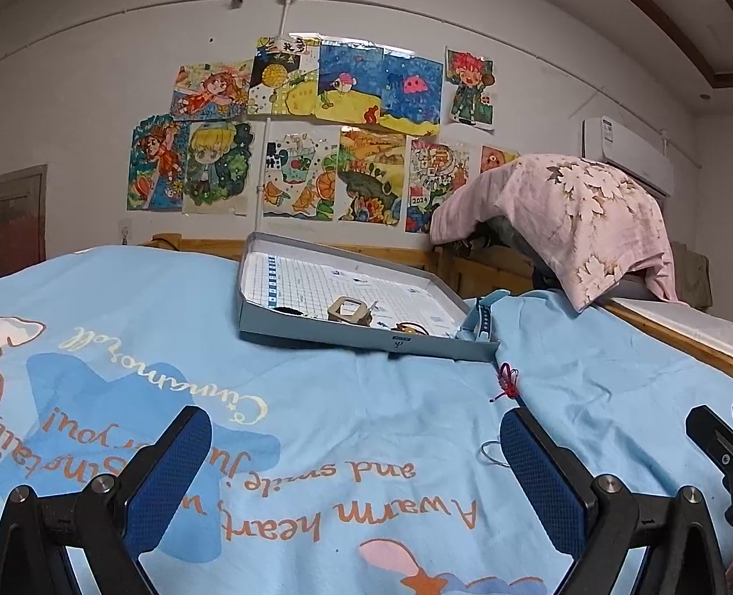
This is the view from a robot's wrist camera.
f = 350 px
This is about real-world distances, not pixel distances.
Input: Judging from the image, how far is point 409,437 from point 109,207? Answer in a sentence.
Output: distance from point 409,437 to point 109,207 is roughly 1.397 m
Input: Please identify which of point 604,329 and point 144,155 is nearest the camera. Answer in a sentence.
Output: Between point 604,329 and point 144,155, the one closer to the camera is point 604,329.
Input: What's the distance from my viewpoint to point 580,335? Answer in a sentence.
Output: In this image, the depth of point 580,335 is roughly 0.480 m.
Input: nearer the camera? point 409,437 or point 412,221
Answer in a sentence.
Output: Of point 409,437 and point 412,221, the one in front from the camera's view is point 409,437.
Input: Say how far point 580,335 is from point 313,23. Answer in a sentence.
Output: The direct distance between point 580,335 and point 313,23 works out to 1.401 m.
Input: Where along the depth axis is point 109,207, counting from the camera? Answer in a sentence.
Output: The photo places point 109,207 at a depth of 1.067 m.
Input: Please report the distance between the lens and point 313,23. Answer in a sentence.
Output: In camera coordinates, point 313,23 has a depth of 1.058 m.
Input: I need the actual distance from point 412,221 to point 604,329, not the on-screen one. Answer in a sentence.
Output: Measured in 3D, the distance from point 412,221 to point 604,329 is 0.949 m.
